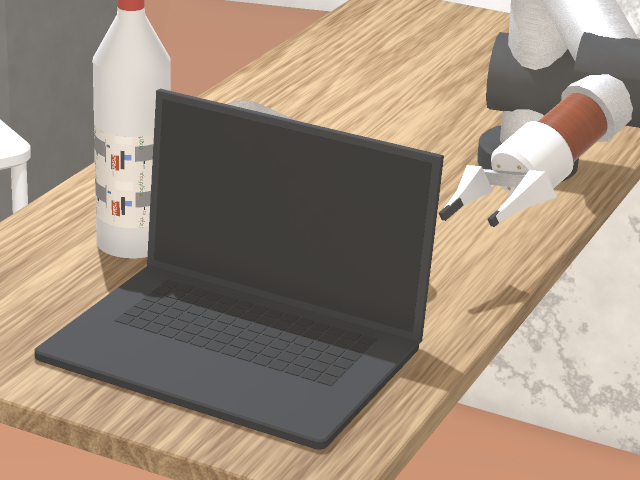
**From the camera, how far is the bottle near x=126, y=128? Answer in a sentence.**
The bottle near x=126, y=128 is at a depth of 2.0m.

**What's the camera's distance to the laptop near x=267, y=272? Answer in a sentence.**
As far as I can tell, the laptop near x=267, y=272 is 1.9m from the camera.

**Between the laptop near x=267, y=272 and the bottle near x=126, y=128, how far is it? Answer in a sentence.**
As the crow flies, the bottle near x=126, y=128 to the laptop near x=267, y=272 is 0.2m.

